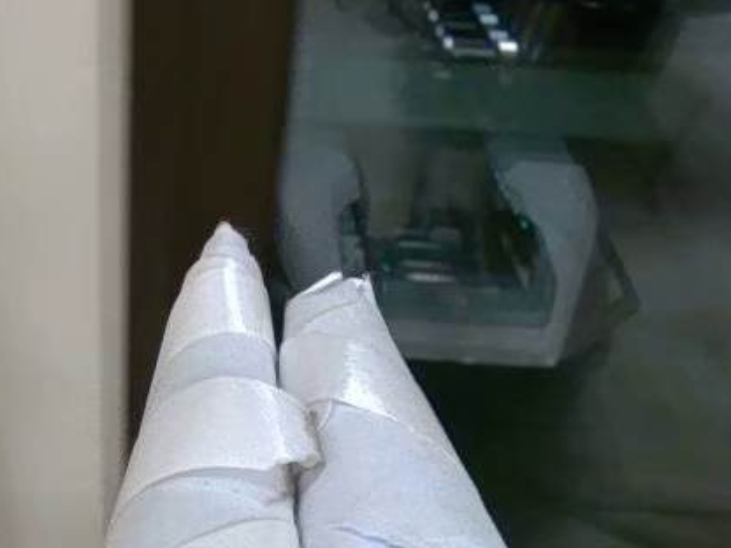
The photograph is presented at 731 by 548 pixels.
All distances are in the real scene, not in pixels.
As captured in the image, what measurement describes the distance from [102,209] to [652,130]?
1.203 ft

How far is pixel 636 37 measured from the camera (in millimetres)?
758

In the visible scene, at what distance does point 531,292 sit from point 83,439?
0.344 metres

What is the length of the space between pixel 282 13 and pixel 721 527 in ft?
2.052

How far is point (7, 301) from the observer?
2.275 ft

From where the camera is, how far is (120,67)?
2.074 feet

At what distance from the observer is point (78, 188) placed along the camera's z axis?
25.77 inches

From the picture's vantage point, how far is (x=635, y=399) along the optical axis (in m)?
0.940

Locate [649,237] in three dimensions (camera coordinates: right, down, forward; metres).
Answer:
(0.194, -0.021, 0.849)

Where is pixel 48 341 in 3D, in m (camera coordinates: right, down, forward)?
(-0.206, 0.044, 0.716)

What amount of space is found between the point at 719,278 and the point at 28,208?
1.649 ft

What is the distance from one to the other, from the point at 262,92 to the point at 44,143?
15.3 centimetres

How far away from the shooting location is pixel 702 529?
40.91 inches

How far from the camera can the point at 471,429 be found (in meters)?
0.940

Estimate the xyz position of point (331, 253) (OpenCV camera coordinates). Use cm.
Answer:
(-2.7, -1.2, 81.7)

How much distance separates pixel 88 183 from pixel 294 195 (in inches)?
6.88

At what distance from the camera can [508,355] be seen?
900 millimetres

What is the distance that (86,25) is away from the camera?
1.964ft
